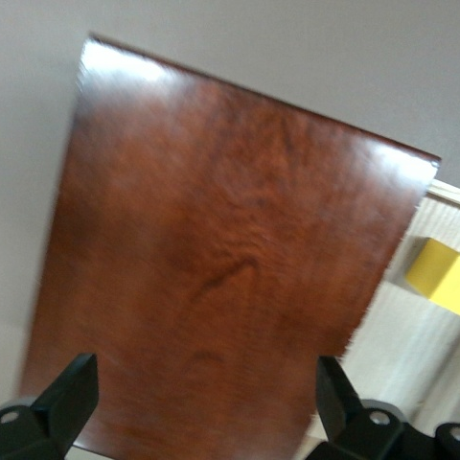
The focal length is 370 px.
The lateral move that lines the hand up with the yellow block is 20.9 centimetres right.
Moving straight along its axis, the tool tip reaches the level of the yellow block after 16.2 centimetres.
